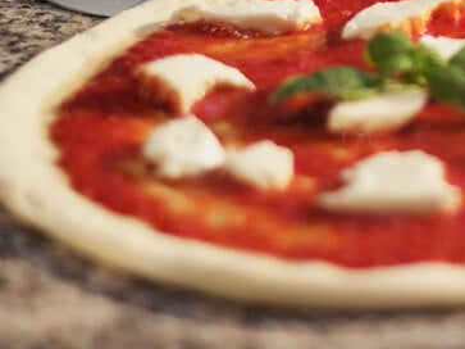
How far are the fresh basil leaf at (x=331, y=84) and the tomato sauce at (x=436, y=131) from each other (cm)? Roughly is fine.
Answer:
Just about 4 cm.
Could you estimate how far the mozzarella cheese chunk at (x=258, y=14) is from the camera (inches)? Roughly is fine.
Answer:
Approximately 35 in.
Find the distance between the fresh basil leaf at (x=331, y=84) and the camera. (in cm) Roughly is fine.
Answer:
Looks like 82 cm.
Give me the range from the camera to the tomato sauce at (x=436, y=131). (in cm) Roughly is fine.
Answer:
The camera is 83 cm from the tomato sauce at (x=436, y=131).
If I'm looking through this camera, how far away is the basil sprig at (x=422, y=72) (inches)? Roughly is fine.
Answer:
It's 33 in away.
